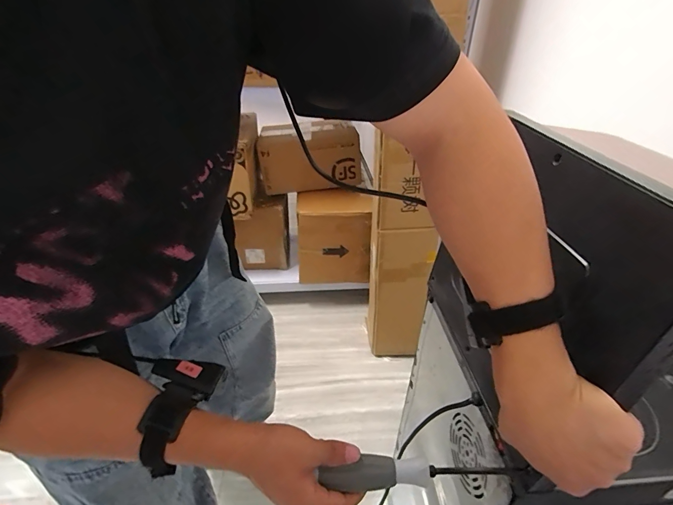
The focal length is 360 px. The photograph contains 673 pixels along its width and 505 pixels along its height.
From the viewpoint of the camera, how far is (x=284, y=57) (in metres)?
0.30

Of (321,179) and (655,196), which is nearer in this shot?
(655,196)

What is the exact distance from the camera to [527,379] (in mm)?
268

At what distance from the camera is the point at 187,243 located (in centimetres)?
32.8

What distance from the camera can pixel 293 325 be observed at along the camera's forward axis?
1.56 m

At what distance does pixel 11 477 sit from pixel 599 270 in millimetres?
1517

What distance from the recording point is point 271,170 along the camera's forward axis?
1.44 m

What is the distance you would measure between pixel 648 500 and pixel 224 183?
0.57 m

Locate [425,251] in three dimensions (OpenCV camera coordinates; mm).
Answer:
(292, -4, 1187)

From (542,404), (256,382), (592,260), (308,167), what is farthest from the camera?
(308,167)

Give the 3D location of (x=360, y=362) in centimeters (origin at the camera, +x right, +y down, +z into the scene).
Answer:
(9.1, 42.4, 140.6)

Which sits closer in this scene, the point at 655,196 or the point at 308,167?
the point at 655,196

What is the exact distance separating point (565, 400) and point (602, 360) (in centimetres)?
6.4

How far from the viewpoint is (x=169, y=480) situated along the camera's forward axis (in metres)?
0.61

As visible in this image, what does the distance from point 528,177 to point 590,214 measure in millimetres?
76

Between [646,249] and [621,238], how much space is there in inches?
0.75

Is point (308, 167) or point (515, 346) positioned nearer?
point (515, 346)

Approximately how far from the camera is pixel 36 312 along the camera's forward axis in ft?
0.79

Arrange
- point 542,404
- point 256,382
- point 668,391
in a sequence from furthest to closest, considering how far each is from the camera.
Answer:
point 256,382
point 668,391
point 542,404

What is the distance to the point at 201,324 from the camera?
2.086 feet

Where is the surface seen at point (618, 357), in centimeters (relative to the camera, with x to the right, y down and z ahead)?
(22.5, 8.4, 29.0)

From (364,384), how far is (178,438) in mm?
1079

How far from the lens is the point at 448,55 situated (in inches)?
9.85
